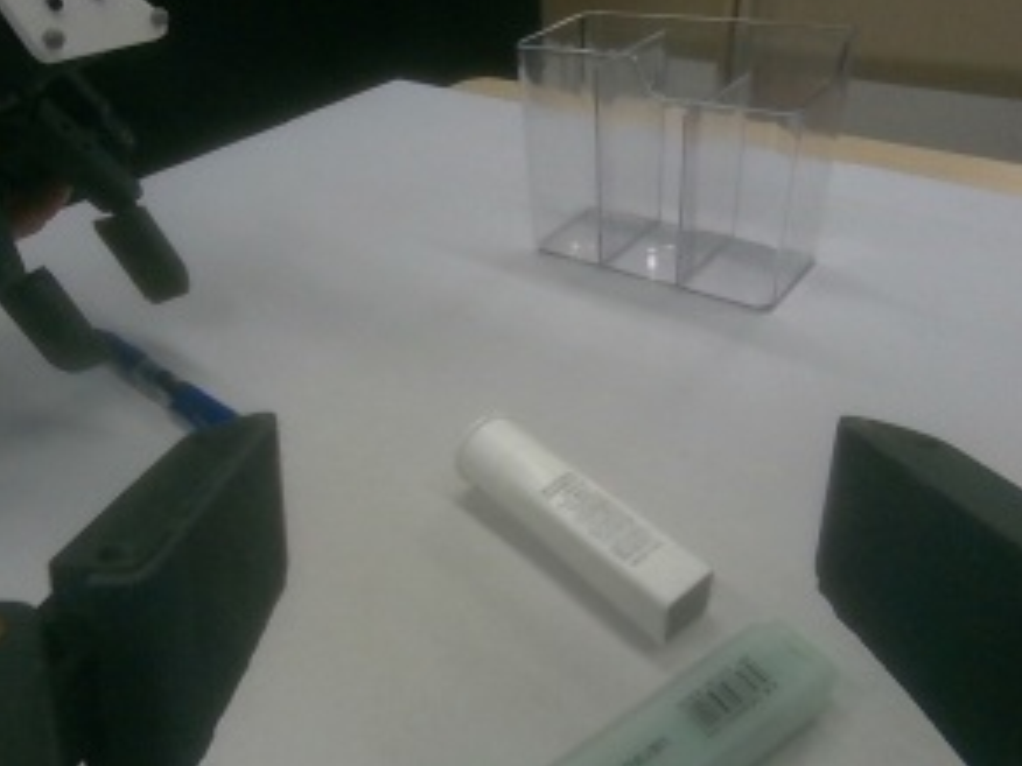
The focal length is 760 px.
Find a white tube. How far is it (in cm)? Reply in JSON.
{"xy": [582, 522], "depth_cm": 21.7}
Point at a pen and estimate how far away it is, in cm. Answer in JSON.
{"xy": [169, 393], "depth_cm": 31.3}
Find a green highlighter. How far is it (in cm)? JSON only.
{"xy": [670, 729], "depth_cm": 17.2}
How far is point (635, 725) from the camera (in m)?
0.174
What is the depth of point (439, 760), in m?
0.189
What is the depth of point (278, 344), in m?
0.348
